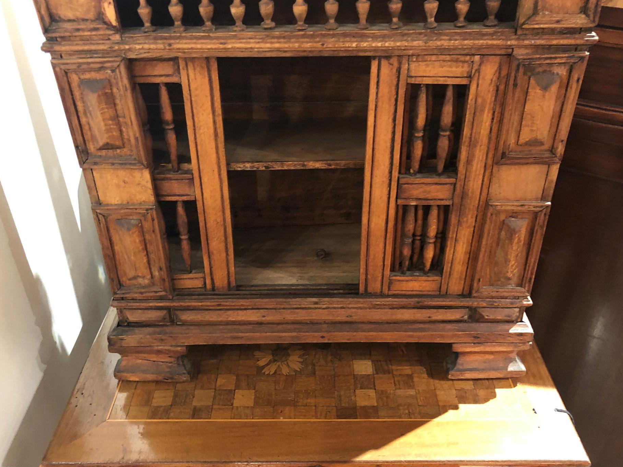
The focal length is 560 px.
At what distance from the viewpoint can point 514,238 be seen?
105 cm

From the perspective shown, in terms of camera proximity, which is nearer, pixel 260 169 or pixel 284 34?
pixel 284 34

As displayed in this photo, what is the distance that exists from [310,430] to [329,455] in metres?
0.07

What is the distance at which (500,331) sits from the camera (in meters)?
1.14

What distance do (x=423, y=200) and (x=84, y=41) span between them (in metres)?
0.64

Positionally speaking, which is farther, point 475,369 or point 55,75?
point 475,369

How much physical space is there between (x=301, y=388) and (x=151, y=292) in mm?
376

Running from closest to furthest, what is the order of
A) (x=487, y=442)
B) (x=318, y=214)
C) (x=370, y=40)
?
(x=370, y=40) < (x=487, y=442) < (x=318, y=214)

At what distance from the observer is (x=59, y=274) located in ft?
4.64

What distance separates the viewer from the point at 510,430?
112 cm

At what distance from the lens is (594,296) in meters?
1.34

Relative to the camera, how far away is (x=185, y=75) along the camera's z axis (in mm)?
930

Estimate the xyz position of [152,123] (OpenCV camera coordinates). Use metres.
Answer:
(-0.36, -0.25, 1.27)

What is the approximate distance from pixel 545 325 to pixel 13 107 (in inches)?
54.5

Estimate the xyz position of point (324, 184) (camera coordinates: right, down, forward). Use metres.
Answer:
(0.03, -0.12, 1.42)

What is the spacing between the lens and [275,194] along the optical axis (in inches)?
56.0

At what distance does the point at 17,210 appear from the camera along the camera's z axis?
4.02 feet

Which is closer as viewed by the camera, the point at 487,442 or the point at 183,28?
the point at 183,28

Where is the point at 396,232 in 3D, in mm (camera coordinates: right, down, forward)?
(168, -2, 1109)

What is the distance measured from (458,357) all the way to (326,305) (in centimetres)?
32

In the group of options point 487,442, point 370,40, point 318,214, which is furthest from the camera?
point 318,214

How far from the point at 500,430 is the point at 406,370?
0.23 metres

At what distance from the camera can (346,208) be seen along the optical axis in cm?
144
